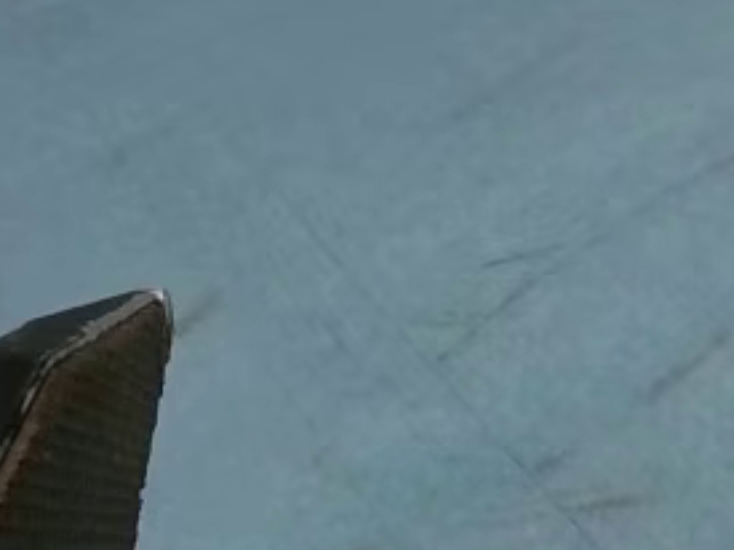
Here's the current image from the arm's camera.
So is the spot at (268, 236) further from the camera than 0.45m, would you say?
no

So is the spot at (641, 172) further from the camera than 0.1m, would you say?
yes

So is the spot at (580, 449) further from the camera than 0.1m, would you say?
yes

So is the spot at (711, 222) further from the camera than 0.1m, would you say?
yes

So is the spot at (692, 230) further from the camera than 0.09m, would you say?
yes

So is the spot at (420, 332) further from the camera than 0.12m, would you say?
yes

